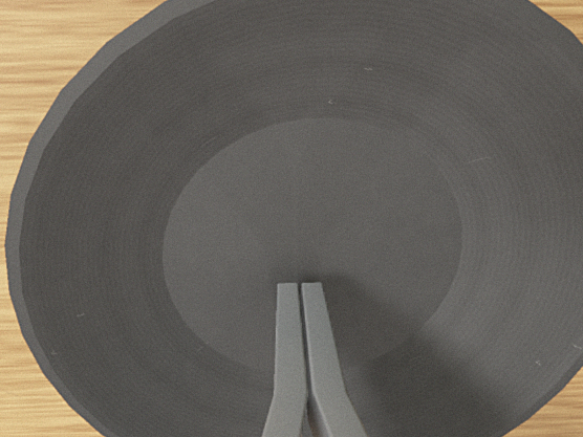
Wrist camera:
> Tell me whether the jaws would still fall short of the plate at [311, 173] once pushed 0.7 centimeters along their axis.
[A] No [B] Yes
B
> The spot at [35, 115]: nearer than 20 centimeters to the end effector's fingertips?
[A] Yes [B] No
A
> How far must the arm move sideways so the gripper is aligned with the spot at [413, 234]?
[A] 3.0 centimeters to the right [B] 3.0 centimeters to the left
A
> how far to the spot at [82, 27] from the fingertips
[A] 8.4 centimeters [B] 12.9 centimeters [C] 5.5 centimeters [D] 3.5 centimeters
A
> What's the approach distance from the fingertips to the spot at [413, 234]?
1.2 centimeters
